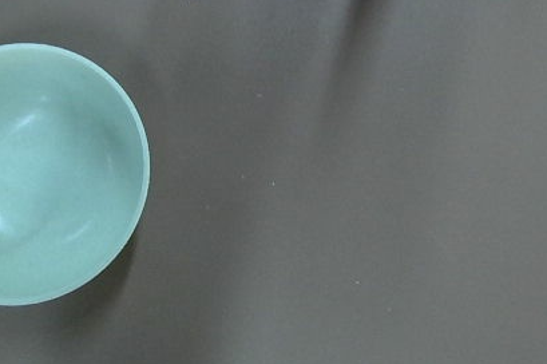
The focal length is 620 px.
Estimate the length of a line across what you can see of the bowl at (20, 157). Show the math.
True span: about 13.7 cm
Opposite edges: (18, 44), (18, 304)
Span in pixels = 304 - 44 = 260 px
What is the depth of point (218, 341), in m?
0.367
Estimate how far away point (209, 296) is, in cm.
37.1
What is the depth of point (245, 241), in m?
0.378
